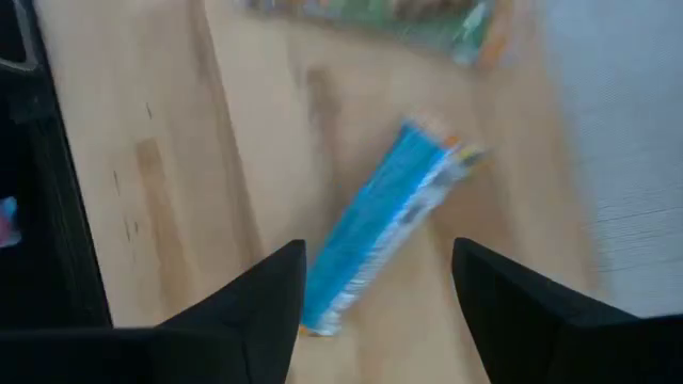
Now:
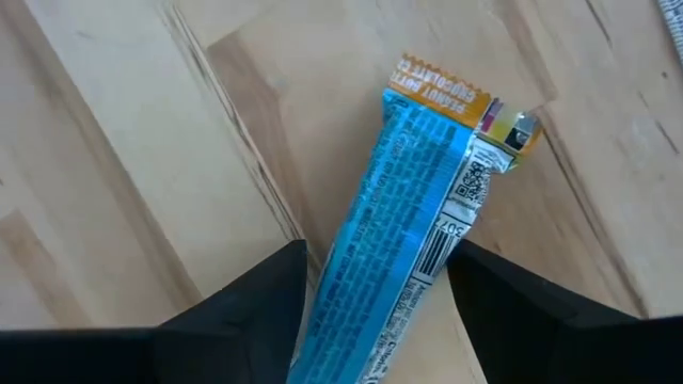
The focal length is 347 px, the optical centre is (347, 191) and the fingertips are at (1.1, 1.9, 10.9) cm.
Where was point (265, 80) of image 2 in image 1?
[336, 94]
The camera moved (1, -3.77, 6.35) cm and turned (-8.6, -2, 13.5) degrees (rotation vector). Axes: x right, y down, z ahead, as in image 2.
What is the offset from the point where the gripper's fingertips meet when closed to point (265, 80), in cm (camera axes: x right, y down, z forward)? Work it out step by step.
In image 1: (336, 94)
Lens distortion: small
With the camera's turn undone = (336, 94) rotated by (8.6, 2, -13.5) degrees = (318, 40)
Parallax in x = 318 - 265 = 53 px
Pixels from centre = 318 - 347 = -29 px
Depth = (focal length × move right - pixels from centre × move ahead) / parallax = (347 × 1 - (-29) × 6.35) / 53 = (347 - (-184.15)) / 53 = 531.15 / 53 = 10.0 cm
Right of the camera = (x - centre x) × depth / focal length = (265 - 347) × 10.0 / 347 = -2.4 cm
Down from the camera = (y - centre y) × depth / focal length = (80 - 191) × 10.0 / 347 = -3.2 cm
From the fingertips = (right, down, depth) - fingertips = (-2.4, -3.2, 10.0) - (1.1, 1.9, 10.9) = (-3.5, -5.1, -0.9) cm
Between the fingers? no
